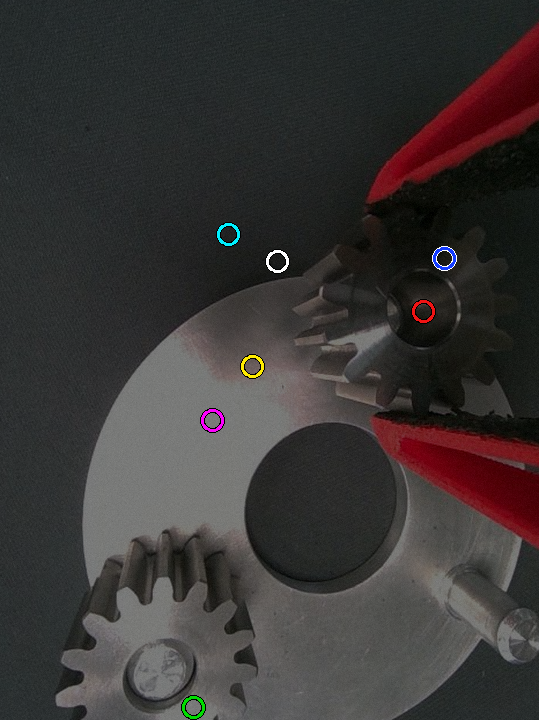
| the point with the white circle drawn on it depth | 13.5 centimetres |
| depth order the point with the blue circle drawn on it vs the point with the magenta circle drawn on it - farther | the point with the magenta circle drawn on it |
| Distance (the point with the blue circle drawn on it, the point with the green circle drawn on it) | 10.7 centimetres |
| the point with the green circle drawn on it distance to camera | 9.5 centimetres |
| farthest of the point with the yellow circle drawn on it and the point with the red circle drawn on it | the point with the yellow circle drawn on it |
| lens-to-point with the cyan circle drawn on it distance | 13.2 centimetres |
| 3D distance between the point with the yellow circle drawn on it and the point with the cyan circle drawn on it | 4.0 centimetres |
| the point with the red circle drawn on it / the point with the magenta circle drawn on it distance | 6.4 centimetres |
